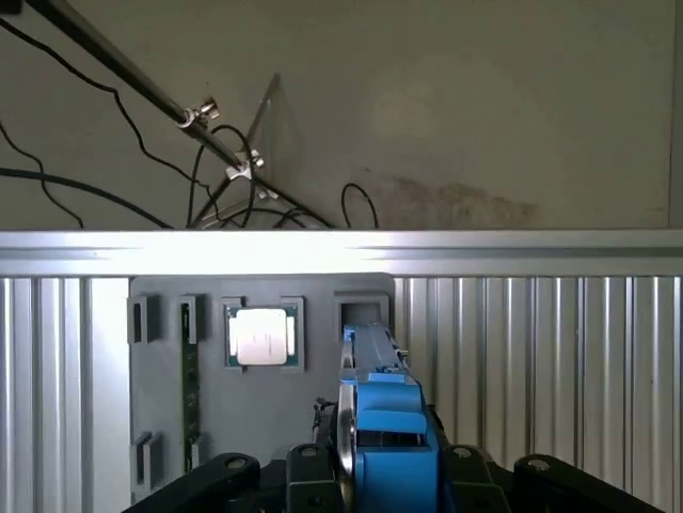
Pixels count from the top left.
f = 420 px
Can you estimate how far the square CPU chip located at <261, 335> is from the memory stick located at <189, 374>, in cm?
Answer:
6.2 centimeters
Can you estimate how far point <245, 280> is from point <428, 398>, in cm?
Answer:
17.4 centimeters
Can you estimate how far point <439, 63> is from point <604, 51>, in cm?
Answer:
47.4 centimeters
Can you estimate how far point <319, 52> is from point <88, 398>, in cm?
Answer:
110.0 centimeters
